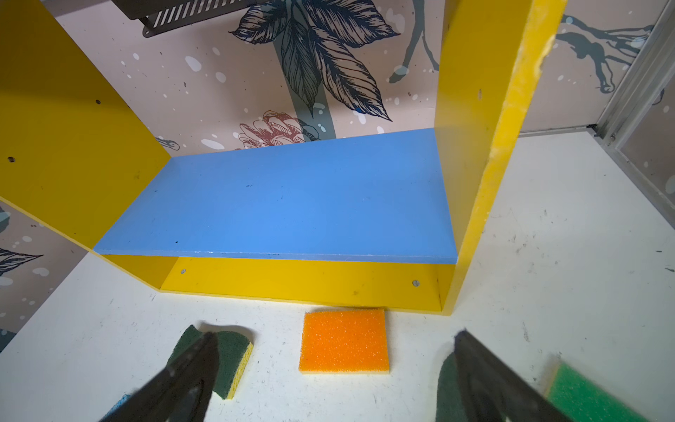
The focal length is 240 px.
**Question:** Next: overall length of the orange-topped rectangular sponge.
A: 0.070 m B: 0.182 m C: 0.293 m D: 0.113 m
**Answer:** D: 0.113 m

